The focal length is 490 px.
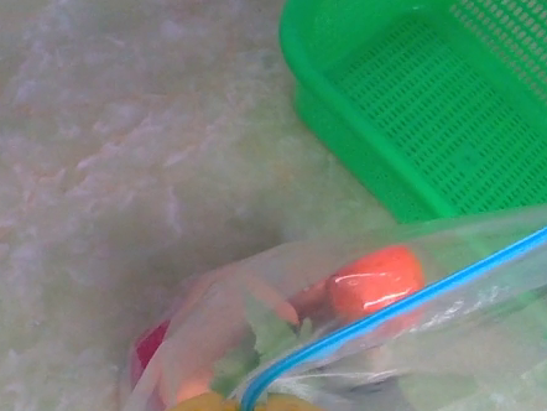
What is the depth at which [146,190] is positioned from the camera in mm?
389

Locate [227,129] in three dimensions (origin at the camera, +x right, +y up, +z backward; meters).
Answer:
(-0.041, 0.065, -0.426)

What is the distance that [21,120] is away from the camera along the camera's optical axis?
15.11 inches

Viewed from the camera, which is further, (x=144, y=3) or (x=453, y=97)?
(x=453, y=97)

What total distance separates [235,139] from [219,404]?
35.5 centimetres

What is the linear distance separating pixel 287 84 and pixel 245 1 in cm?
9.6

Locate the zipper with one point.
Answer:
(437, 287)

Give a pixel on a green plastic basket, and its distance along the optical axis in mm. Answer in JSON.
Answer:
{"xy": [459, 79], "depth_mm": 500}

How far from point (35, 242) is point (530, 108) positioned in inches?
18.61

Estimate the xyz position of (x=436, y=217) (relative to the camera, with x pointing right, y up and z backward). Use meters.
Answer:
(0.108, -0.008, -0.332)

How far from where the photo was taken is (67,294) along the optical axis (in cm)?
34.7

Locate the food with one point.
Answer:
(375, 286)

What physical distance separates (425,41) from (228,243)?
293 millimetres

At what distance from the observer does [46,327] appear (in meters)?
0.34

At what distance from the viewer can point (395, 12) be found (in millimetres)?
504

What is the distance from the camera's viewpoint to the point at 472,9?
0.50 m

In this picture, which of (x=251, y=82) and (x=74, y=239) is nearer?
(x=74, y=239)

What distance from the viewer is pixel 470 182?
0.46 meters

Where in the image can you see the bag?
(484, 302)

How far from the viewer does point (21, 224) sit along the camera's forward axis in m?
0.36

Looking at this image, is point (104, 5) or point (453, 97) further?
point (453, 97)
